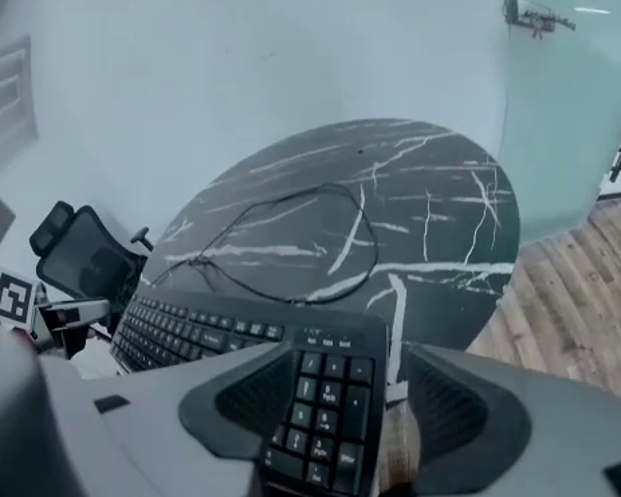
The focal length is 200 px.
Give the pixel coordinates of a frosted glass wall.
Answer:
(570, 53)

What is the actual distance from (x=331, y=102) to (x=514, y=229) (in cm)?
67.0

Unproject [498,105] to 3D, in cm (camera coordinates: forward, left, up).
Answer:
(44.5, -65.2, 53.1)

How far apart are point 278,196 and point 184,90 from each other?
683 millimetres

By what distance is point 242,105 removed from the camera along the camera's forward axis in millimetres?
645

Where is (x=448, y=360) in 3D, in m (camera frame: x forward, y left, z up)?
(0.057, -0.049, -0.042)

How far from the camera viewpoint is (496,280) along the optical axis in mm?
142

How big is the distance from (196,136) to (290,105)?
41.6 cm

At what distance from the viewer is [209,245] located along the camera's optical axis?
0.377m

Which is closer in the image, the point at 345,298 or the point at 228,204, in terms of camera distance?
the point at 345,298

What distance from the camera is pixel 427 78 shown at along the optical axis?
1.555 ft

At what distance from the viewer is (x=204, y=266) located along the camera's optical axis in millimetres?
337

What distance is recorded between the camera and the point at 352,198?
308mm

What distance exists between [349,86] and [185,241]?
66.0 centimetres

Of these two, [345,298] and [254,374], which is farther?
[345,298]

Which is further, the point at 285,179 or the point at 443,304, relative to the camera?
the point at 285,179

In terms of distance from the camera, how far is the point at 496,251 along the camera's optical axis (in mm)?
159

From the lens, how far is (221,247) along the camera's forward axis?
0.353 meters
